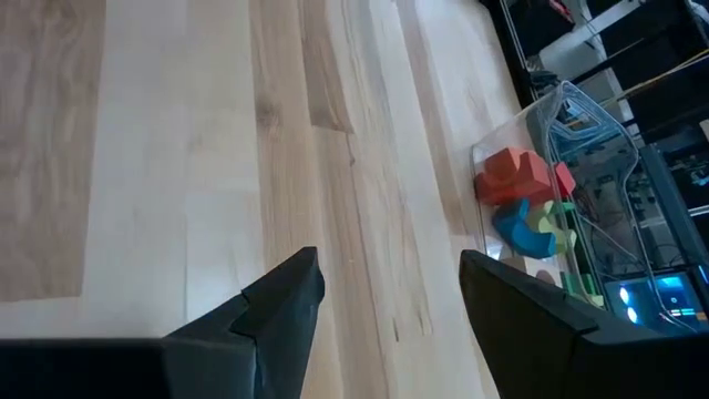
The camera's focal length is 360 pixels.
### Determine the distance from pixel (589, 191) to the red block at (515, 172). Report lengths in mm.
about 2961 millimeters

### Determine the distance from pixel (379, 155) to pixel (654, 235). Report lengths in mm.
about 3017 millimeters

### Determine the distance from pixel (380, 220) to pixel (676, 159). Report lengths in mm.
about 2945 millimeters

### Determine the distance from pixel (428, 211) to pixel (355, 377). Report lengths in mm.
about 153 millimeters

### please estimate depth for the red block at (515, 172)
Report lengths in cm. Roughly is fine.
about 35 centimeters

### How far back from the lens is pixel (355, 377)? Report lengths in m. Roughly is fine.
about 0.22 meters

